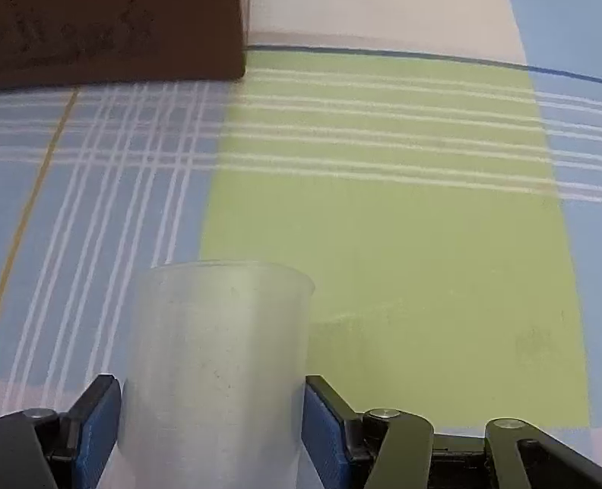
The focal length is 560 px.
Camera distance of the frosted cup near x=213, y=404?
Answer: 12.0 cm.
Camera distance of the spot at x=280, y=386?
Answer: 12.6 cm.
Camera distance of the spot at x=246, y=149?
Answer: 23.3 cm.
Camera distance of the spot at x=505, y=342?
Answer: 19.3 cm.
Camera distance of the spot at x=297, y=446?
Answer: 12.6 cm.
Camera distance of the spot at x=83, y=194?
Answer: 22.0 cm.
